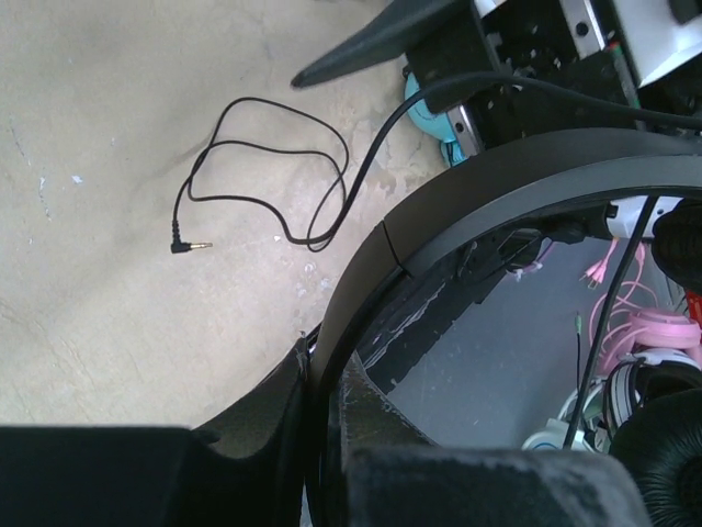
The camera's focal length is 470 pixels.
the plug at pixel (191, 247) camera distance: 392 mm
straight-line distance the plug at pixel (191, 247) to point (6, 357): 150 mm
more distant of point (284, 131) / point (139, 171): point (284, 131)
